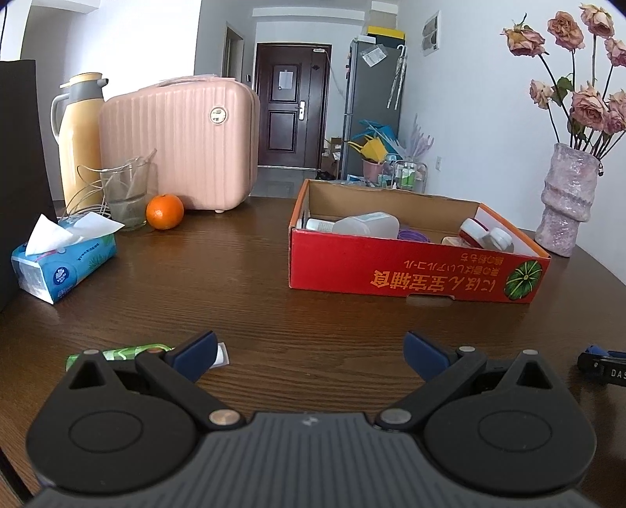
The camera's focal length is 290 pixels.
In the depth comparison of the tissue pack seen at (62, 262) and pixel (412, 135), the closer one is the tissue pack seen at (62, 262).
In the depth comparison of pixel (177, 324) and pixel (451, 310), the closer one is pixel (177, 324).
In the depth comparison of pixel (395, 381) and pixel (297, 229), the closer one is pixel (395, 381).
Along the camera's viewing axis, pixel (333, 311) is 29cm out.
The camera is separated from pixel (148, 310) by 26cm.
